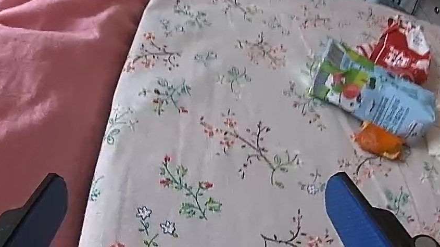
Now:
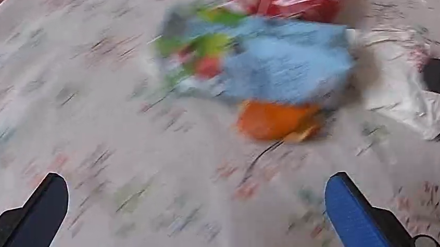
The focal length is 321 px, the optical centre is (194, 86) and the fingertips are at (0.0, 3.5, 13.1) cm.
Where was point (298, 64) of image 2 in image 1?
[402, 108]
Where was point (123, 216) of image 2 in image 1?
[276, 175]
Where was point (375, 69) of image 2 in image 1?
out of view
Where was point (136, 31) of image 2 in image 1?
[286, 45]
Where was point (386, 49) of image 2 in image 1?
out of view
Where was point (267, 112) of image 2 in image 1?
[376, 134]
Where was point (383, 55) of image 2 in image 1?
out of view
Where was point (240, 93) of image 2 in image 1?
[363, 115]
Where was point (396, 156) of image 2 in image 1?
out of view
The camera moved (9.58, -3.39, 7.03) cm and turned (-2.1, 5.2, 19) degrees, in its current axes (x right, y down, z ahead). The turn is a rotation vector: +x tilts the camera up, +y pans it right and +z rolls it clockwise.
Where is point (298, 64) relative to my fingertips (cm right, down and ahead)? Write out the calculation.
Match in image 1: (402, 108)
Lens distortion: too large to triangulate
Depth ≈ 17.8 cm
Right of the camera ≈ 6.0 cm
Down from the camera ≈ -1.3 cm
From the fingertips = (right, down, depth) - fingertips = (6.0, -1.3, 17.8) - (0.0, 3.5, 13.1) = (6.0, -4.8, 4.7) cm
Would the fingertips close on that exact spot? no
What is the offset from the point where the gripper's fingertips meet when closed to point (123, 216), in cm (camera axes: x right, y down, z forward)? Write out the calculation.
Match in image 1: (276, 175)
Lens distortion: too large to triangulate
Depth ≈ 16.2 cm
Right of the camera ≈ -3.9 cm
Down from the camera ≈ 7.1 cm
From the fingertips = (right, down, depth) - fingertips = (-3.9, 7.1, 16.2) - (0.0, 3.5, 13.1) = (-3.9, 3.6, 3.1) cm
Would the fingertips close on that exact spot? no
